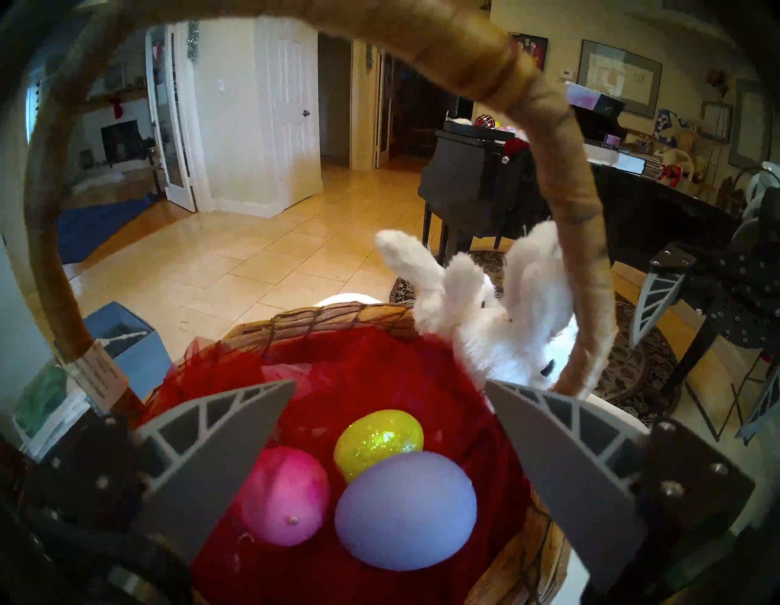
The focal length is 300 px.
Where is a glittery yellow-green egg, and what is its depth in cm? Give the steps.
Location: (379, 440)
Edge pixels: (334, 460), (417, 421)
Apparent span = sqrt((417 - 334)^2 + (460 - 421)^2) = 92 px
Physical span: about 4.1 cm
Depth = focal length * physical span / apparent span = 300 * 4.1 / 92 = 13.4 cm
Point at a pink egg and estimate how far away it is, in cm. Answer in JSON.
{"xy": [285, 493], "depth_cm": 10.2}
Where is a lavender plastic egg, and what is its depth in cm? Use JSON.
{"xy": [405, 509], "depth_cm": 8.9}
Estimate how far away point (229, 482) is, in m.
0.072
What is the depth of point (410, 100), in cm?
398.4
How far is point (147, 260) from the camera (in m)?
2.023
